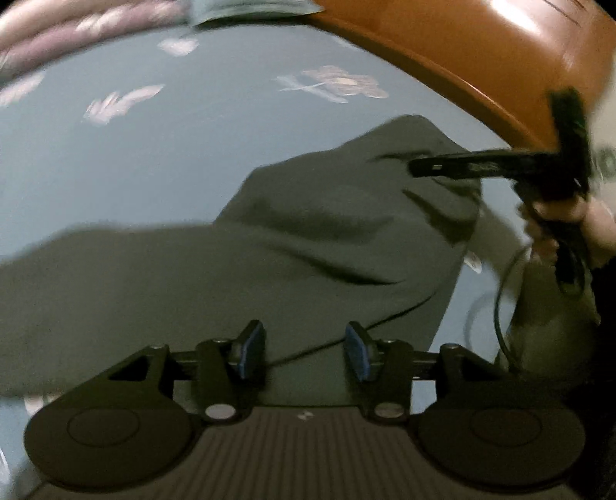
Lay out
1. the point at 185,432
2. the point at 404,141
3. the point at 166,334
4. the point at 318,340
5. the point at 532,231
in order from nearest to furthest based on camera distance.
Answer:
the point at 185,432 < the point at 166,334 < the point at 318,340 < the point at 532,231 < the point at 404,141

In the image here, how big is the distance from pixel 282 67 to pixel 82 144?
1.201 ft

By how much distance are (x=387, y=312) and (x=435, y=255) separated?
0.091m

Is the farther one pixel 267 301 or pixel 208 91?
pixel 208 91

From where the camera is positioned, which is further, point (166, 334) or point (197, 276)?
point (197, 276)

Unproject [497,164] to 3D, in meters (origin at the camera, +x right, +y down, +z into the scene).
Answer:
(0.159, -0.078, 0.189)

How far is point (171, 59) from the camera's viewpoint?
0.391 meters

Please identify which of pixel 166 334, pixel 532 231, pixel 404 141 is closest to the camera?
pixel 166 334

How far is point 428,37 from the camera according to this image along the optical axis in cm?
54.9

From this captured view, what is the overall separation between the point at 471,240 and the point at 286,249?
0.223 metres

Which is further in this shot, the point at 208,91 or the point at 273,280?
the point at 208,91

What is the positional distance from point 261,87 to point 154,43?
362 mm

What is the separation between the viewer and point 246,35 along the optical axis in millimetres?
534

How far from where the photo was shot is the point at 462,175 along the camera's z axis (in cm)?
22.6

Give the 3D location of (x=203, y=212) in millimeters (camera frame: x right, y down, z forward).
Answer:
(-85, -39, 227)

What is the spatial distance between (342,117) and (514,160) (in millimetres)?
260

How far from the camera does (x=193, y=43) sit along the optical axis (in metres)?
0.453

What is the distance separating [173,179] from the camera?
0.240 m

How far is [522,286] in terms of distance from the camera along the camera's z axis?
0.280 meters

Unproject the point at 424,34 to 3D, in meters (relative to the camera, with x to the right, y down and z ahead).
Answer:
(0.326, -0.613, 0.550)

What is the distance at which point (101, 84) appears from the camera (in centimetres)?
31.4

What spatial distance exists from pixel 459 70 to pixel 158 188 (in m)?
0.756

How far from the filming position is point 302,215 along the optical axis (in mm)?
224
